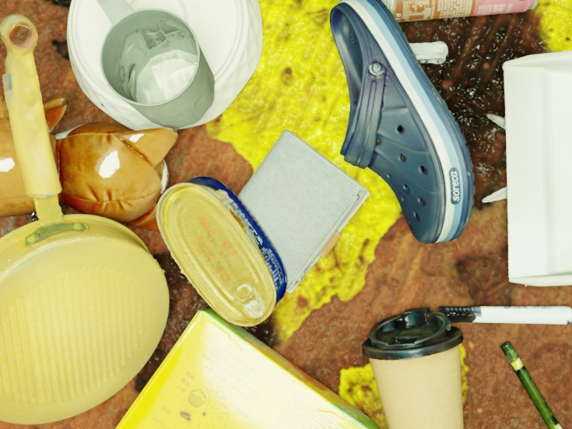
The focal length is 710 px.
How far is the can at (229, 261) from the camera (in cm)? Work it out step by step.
Edge pixels: (169, 187), (269, 315)
True size: about 15.2 cm
Size in pixels = sqrt((269 - 169)^2 + (315 - 187)^2) = 162 px
Depth = focal length * true size / size in pixels = 710 * 15.2 / 162 = 66.6 cm
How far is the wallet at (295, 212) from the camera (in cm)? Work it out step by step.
Edge pixels: (366, 188), (286, 292)
True size: about 12.7 cm
Size in pixels = sqrt((366 - 286)^2 + (292 - 188)^2) = 131 px
Depth = focal length * true size / size in pixels = 710 * 12.7 / 131 = 68.8 cm
